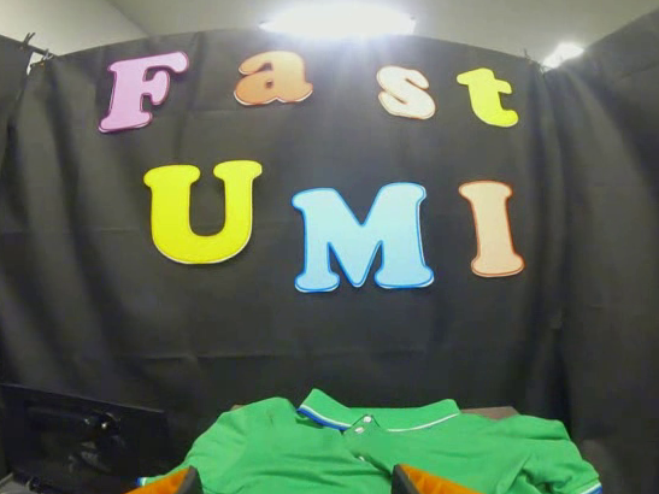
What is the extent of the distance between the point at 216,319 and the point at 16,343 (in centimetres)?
58.9

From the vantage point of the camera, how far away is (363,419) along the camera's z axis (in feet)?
1.273

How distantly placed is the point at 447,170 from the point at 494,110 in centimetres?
31.7

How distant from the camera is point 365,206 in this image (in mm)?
1031

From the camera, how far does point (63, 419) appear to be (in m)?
0.419

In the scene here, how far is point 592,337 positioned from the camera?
82.5 centimetres

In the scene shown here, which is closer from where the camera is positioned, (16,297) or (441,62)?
(16,297)

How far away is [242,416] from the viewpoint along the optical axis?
0.391m

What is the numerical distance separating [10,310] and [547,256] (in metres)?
1.491

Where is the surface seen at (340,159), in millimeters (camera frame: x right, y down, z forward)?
(31, -275, 1053)

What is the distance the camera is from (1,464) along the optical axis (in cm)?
61.9

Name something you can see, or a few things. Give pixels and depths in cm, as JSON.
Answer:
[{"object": "green polo shirt", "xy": [306, 486], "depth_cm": 25.3}]

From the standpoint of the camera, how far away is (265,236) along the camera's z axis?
103.3 centimetres

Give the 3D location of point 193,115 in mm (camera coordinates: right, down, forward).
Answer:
(-387, -461, 1061)

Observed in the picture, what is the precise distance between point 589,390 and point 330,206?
2.888 ft

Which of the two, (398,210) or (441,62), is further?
(441,62)

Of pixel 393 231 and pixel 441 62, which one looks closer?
pixel 393 231

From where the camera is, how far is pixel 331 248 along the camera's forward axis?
101.9 centimetres
